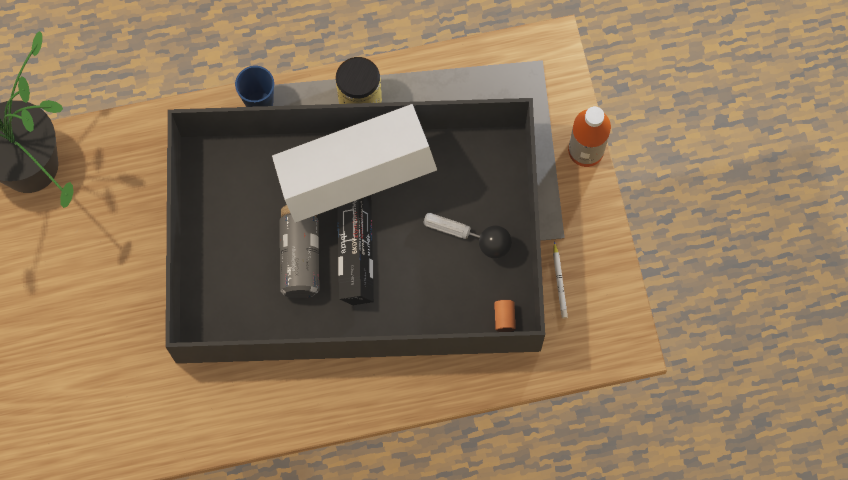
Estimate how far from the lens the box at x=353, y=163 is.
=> 2.84 m
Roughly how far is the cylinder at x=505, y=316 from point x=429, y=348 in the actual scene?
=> 0.14 m
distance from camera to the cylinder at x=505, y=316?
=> 2.89 m
